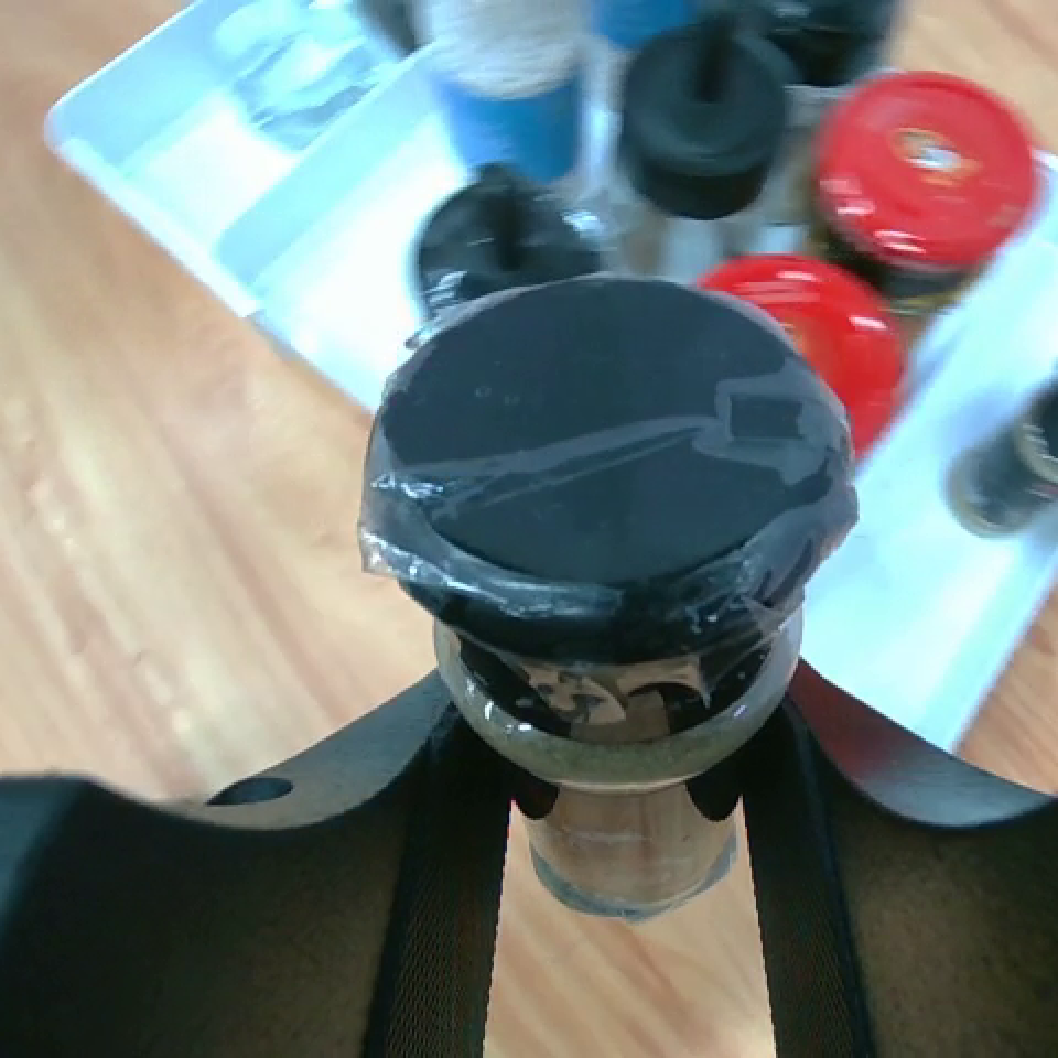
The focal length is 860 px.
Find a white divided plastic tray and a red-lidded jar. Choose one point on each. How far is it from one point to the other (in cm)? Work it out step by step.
White divided plastic tray: pixel (920, 607), depth ≈ 35.0 cm
Red-lidded jar: pixel (924, 164), depth ≈ 24.2 cm
Offset in the image plane ≈ 14.1 cm
Depth offset = 35.0 − 24.2 = 10.8 cm
Straight-line distance = √(offset in the image plane² + depth offset²) = √(14.1² + 10.8²) = 17.8 cm
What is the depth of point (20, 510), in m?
0.349
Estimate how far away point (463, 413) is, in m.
0.071
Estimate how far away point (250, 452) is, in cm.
36.0
